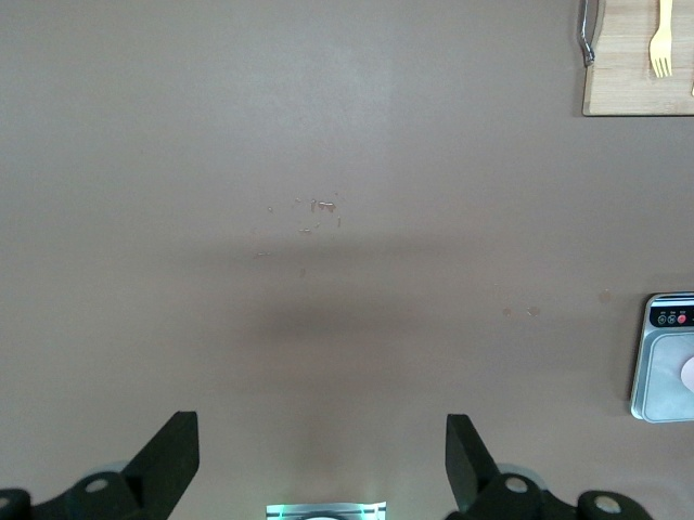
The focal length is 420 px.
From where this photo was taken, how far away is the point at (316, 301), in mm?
591mm
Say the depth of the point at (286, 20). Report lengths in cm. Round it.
50cm
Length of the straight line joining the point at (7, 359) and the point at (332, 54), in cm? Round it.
61cm
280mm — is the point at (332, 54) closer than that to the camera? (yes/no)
no
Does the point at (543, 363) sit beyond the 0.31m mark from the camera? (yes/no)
yes
